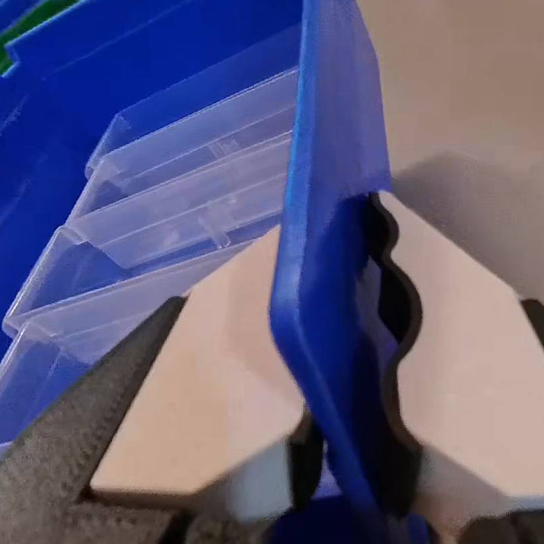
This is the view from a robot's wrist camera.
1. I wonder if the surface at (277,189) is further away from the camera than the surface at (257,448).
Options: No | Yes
Yes
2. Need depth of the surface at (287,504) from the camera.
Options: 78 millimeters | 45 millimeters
78 millimeters
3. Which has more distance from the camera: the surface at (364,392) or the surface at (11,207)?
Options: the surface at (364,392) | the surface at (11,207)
the surface at (11,207)
